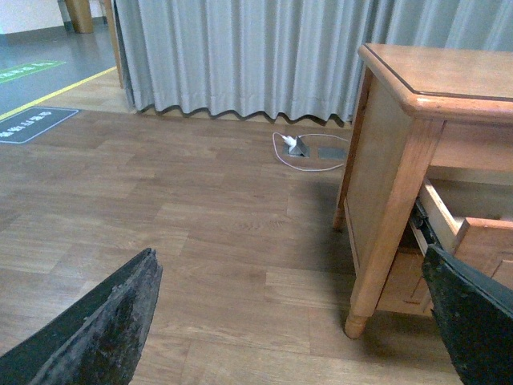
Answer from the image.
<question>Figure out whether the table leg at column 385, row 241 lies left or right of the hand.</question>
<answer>right</answer>
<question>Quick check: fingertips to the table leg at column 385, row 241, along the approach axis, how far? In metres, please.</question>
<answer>around 0.323 m</answer>
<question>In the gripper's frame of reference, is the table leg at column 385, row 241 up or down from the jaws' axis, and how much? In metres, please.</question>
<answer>0.243 m down</answer>
